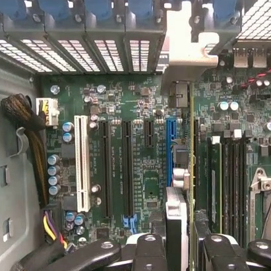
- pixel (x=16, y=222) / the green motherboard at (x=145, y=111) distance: 0.140 m
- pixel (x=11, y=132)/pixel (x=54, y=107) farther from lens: Pixel (x=54, y=107)
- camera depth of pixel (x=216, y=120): 0.243 m
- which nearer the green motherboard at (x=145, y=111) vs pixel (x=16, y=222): Pixel (x=16, y=222)
